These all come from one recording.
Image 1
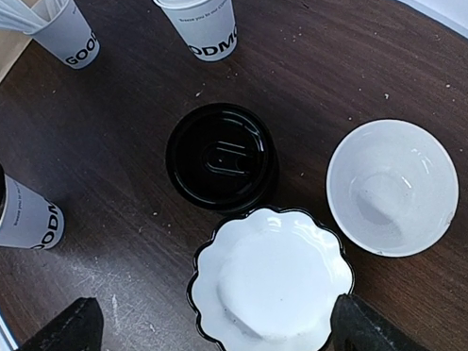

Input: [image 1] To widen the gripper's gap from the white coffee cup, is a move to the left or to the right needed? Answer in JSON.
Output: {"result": "right"}
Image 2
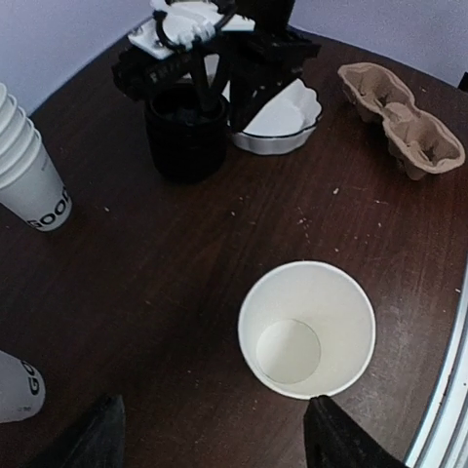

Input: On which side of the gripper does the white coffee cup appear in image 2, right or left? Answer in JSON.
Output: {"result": "right"}
